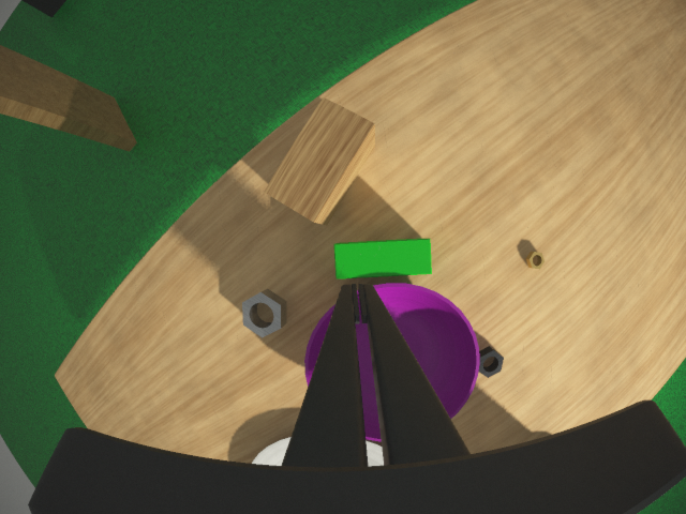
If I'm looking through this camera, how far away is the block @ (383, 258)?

25.0 centimeters

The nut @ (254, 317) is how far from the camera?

29.8 centimeters

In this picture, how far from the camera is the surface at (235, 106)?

112.8 centimeters

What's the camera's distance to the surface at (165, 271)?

31.8 centimeters

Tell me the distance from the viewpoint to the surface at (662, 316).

25.9 centimeters

